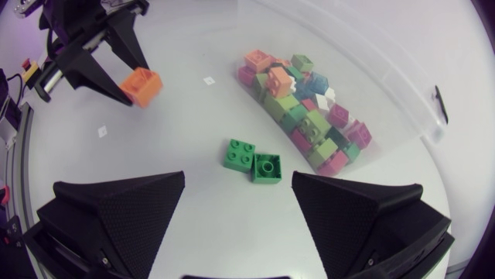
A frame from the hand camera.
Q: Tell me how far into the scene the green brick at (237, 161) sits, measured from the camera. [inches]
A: 7.9 in.
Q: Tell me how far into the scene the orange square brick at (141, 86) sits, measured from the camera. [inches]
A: 5.6 in.
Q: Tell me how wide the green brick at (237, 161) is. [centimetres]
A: 3.0 cm.
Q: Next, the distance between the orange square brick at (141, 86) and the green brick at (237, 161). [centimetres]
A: 13.2 cm.
